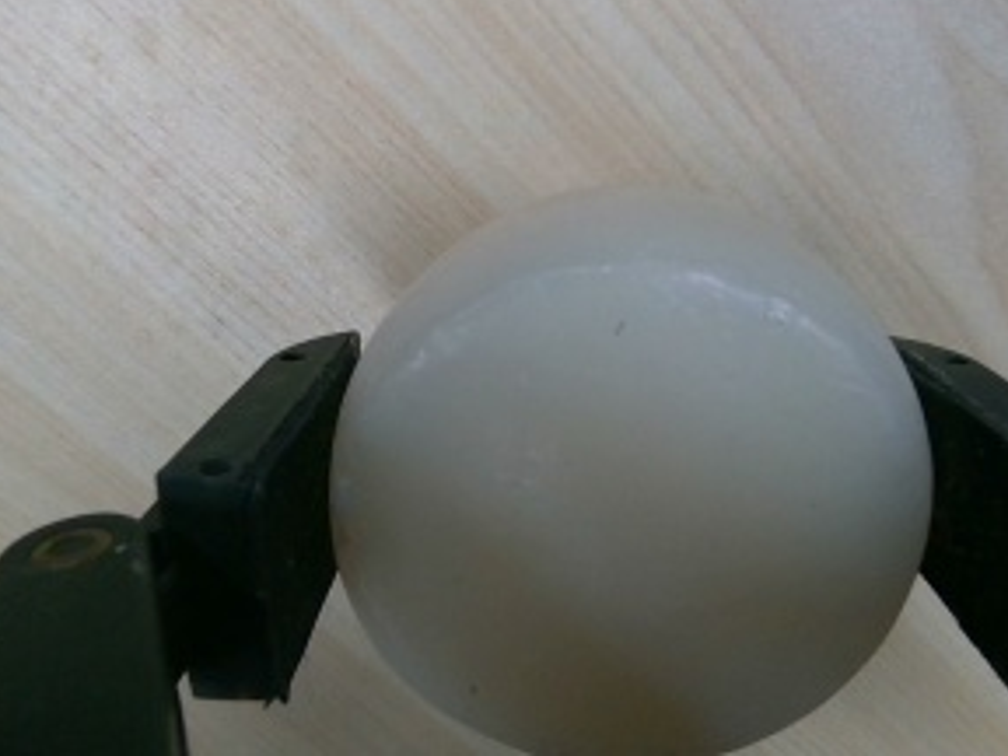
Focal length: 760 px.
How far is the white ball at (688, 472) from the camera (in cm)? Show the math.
Actual size ~ 6.1 cm
Edges: (334, 472), (929, 472)
Size in pixels = 929 - 334 = 595 px
Depth = focal length * actual size / size in pixels = 760 * 6.1 / 595 = 7.8 cm
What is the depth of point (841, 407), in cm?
7.3
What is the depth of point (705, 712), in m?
0.080
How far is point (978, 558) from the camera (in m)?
0.077
